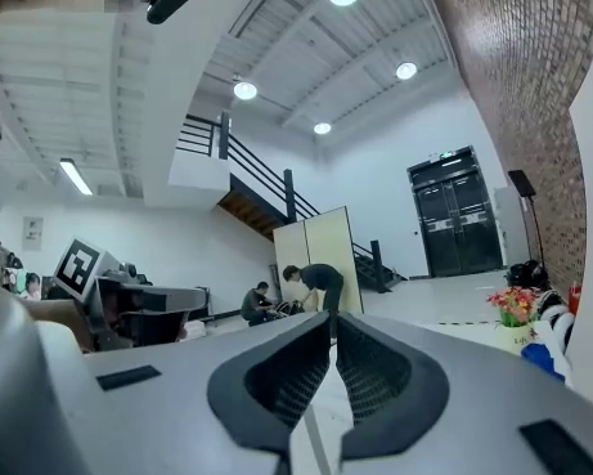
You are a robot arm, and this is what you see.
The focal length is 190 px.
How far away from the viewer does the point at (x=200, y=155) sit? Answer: ~3.15 m
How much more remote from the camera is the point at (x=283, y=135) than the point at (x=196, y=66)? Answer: ~5.12 m
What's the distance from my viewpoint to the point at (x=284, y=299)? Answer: ~3.88 m
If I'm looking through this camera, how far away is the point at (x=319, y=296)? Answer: ~3.03 m
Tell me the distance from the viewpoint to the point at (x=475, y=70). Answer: ~1.83 m
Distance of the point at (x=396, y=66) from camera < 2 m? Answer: No
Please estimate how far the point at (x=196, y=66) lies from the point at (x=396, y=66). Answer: ~5.74 m
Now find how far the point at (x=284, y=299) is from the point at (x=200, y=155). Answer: ~3.10 m
